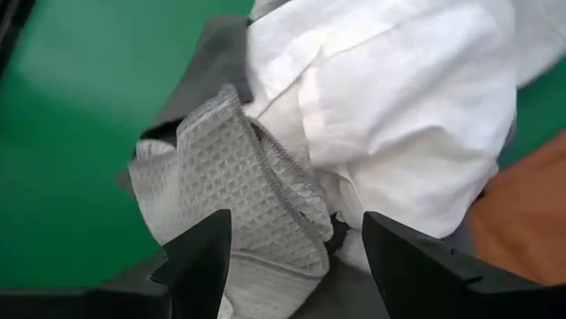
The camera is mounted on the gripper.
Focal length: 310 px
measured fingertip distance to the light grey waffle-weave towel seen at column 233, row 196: 3 inches
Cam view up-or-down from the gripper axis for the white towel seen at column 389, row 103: Up
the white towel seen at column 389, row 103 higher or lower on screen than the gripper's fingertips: Higher
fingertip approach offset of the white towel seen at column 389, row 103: 3 inches
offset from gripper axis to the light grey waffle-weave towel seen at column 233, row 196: Left by 1 inch and down by 1 inch
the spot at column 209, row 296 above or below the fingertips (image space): Below
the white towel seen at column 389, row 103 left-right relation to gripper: Right
